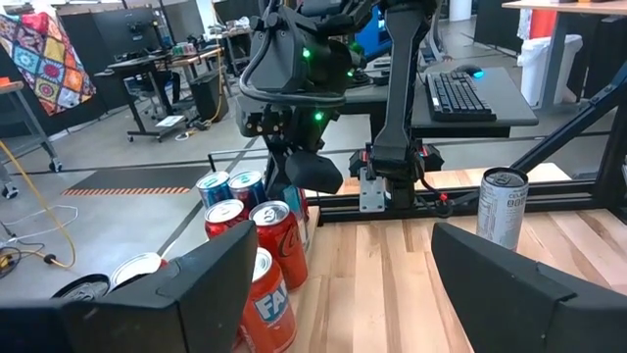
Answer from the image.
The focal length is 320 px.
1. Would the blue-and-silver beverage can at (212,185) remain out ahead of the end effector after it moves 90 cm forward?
No.
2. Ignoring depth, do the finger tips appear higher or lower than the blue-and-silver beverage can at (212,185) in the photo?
Lower.
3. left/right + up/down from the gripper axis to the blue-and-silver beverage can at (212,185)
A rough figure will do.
Left 17 cm, down 12 cm.
